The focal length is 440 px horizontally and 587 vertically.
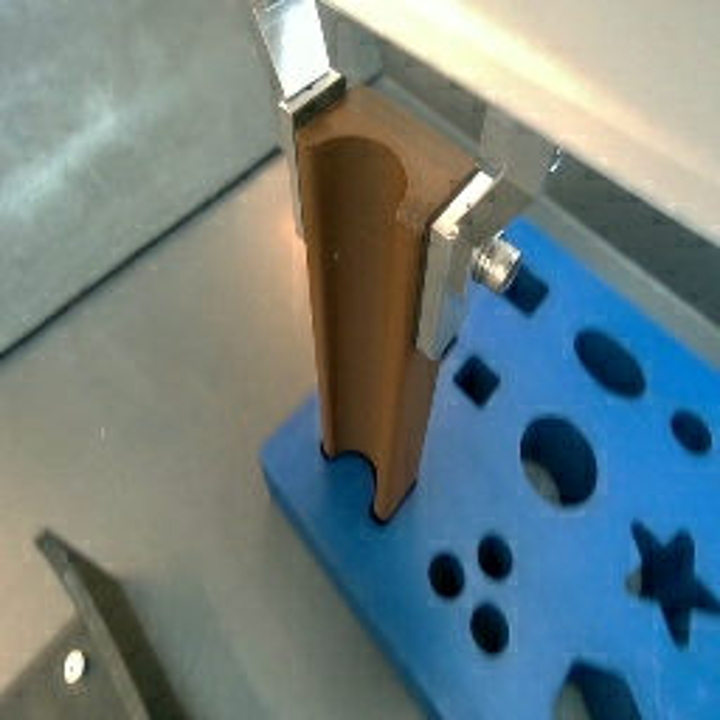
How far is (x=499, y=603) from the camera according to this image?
0.688 feet

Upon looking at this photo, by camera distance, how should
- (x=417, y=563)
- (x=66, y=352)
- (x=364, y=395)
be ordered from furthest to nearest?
(x=66, y=352)
(x=417, y=563)
(x=364, y=395)

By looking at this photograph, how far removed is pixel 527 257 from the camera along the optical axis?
0.998 ft

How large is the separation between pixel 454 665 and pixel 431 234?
0.526 feet

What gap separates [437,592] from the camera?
0.243 meters

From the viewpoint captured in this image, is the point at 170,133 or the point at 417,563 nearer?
the point at 417,563

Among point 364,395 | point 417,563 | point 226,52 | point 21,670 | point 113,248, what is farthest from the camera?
point 226,52

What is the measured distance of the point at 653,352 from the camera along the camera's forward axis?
0.888 ft

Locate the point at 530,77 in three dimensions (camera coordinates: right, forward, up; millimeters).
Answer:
(30, 72, 35)

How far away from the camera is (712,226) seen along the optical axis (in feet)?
0.204

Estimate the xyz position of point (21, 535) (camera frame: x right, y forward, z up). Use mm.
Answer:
(-206, 271, -82)

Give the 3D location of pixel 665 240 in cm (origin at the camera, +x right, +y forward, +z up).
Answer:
(24.7, 34.2, 7.1)

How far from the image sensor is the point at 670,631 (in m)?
0.219

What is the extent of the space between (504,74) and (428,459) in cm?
18.5

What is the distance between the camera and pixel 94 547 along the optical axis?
0.880ft

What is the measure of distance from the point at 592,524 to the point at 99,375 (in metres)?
0.328

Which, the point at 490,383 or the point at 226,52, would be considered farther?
the point at 226,52

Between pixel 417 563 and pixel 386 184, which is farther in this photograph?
pixel 417 563

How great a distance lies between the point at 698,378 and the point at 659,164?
10.26 inches

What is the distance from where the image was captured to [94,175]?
1.151ft

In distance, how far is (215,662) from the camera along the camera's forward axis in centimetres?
24.3

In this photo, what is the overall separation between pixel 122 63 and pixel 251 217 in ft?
0.450

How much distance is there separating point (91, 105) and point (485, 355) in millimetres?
337
